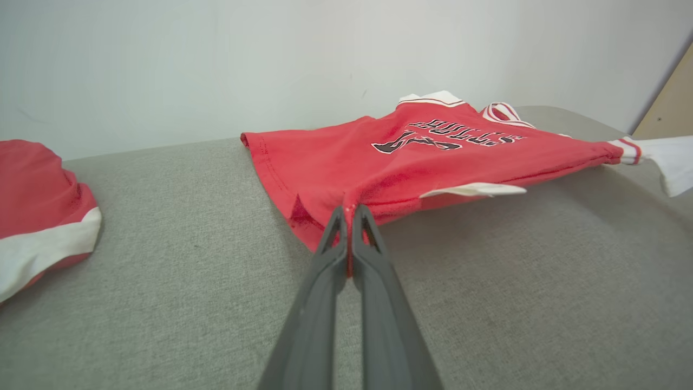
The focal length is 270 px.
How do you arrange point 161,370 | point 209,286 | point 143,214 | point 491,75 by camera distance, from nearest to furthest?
point 161,370
point 209,286
point 143,214
point 491,75

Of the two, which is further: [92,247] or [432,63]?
[432,63]

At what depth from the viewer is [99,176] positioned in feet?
0.849

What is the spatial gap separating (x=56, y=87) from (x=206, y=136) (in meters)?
0.212

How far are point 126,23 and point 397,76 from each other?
46.1 centimetres

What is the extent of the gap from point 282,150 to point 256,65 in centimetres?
24.4

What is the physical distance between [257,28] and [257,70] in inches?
2.49

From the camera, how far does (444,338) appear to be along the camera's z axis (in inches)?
6.06

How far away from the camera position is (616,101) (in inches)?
35.20

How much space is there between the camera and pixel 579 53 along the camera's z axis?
2.301 feet

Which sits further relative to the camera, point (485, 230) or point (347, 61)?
point (347, 61)

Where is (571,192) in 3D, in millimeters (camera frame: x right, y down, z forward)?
(252, 6, 282)

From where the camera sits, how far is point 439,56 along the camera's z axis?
1.840 feet

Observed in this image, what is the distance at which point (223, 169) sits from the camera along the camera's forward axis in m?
0.276

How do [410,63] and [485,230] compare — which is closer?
[485,230]

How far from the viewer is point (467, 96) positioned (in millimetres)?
644

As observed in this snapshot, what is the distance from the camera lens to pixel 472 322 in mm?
162

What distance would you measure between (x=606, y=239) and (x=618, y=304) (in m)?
0.074

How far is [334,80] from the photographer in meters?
0.508

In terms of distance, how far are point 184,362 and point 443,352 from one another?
0.462ft

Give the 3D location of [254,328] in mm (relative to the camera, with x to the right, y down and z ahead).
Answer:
(-51, 81, 150)

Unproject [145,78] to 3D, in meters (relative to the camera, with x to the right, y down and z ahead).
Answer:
(-0.306, -0.168, 0.400)

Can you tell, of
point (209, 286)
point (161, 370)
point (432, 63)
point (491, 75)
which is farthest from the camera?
point (491, 75)
